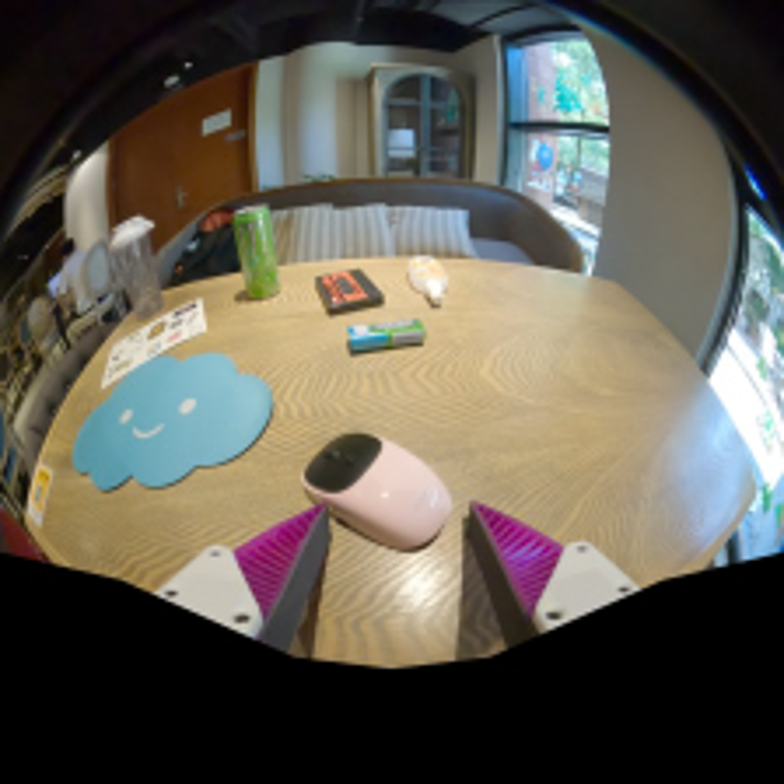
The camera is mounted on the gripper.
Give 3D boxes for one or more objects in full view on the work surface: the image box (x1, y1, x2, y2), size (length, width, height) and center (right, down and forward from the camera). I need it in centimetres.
pink computer mouse: [301, 434, 452, 550], [9.4, 5.8, 3.3], [-1.0, 6.7, 19.7] cm

